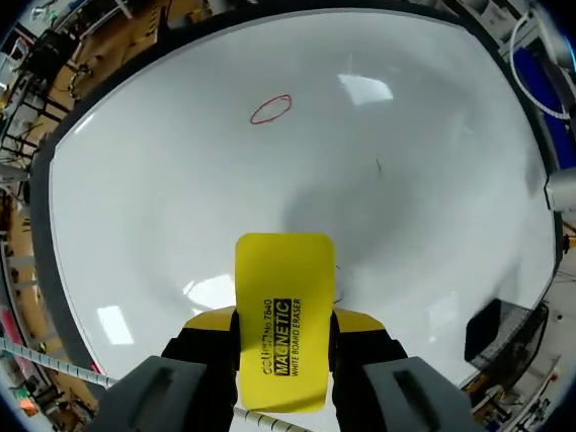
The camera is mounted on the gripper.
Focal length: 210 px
### Which of the eraser at pixel (281, 320) and the point at (210, 263) is at the front, depth-wise?
the eraser at pixel (281, 320)

### What depth does the camera see the whiteboard at pixel (159, 203) at?
17.5 cm

### The point at (401, 58) is how far from the whiteboard at pixel (159, 203)?
32.0 cm

### Need the farther of the point at (371, 362) and the point at (152, 185) from the camera.
the point at (152, 185)

### I'd like the distance from the camera to the point at (246, 239).
9.5 cm

### Between the eraser at pixel (281, 320) and the point at (210, 263), what's the distance?
10.7 cm

### what's the real distance the point at (173, 182) to the point at (152, 185)
2.6 cm

### how far apart the point at (246, 239) and the point at (203, 45)
25.7 cm

